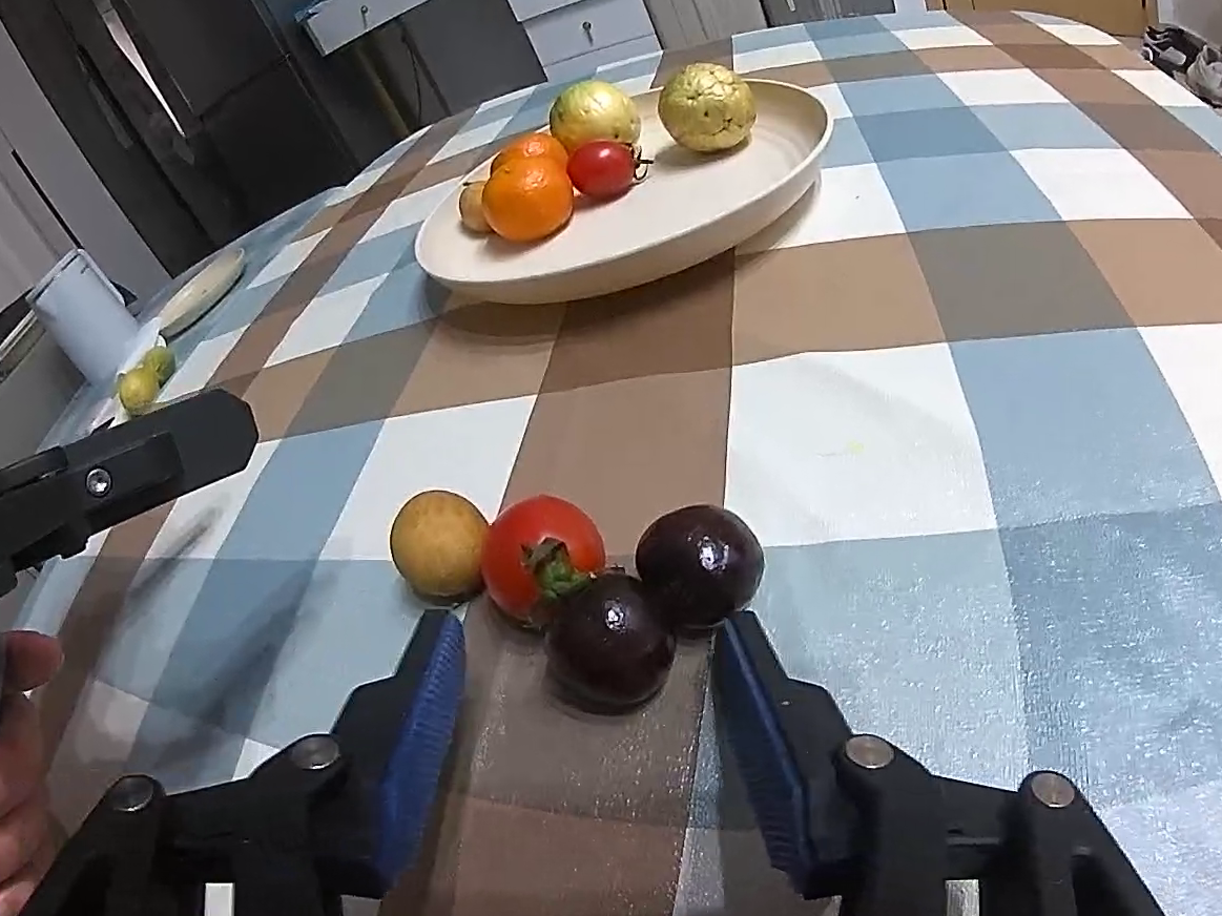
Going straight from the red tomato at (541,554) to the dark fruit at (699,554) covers 32 mm.
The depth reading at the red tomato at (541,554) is 131 mm.
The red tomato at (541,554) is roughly 28 mm across.
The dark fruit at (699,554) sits 127 mm from the camera.
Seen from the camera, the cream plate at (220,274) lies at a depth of 841 mm.
